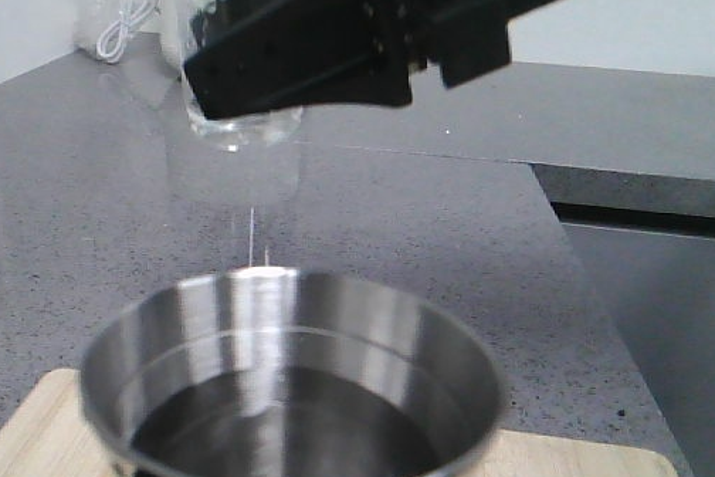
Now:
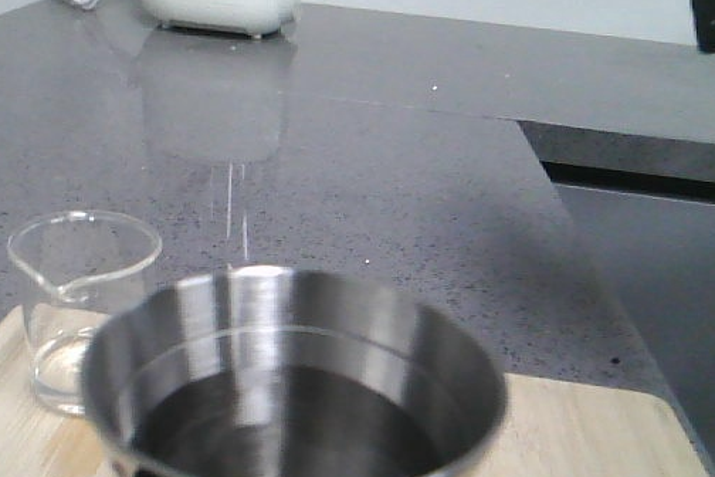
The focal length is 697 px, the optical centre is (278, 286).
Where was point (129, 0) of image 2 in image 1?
[152, 52]
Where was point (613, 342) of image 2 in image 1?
[620, 394]
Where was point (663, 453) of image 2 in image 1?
out of view
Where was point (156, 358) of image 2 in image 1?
moved
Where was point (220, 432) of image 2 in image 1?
moved
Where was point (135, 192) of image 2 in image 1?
[157, 250]
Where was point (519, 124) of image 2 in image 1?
[531, 167]
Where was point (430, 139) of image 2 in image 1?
[442, 186]
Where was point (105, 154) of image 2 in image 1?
[129, 212]
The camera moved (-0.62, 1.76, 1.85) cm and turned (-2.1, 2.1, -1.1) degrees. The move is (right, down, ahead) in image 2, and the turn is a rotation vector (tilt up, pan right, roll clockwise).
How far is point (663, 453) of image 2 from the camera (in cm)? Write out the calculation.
Match in image 1: out of view, so can't triangulate
Estimated depth ≈ 26.2 cm
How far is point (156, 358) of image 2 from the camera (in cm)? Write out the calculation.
Match in image 1: it moved, so can't triangulate
Estimated depth ≈ 9.2 cm
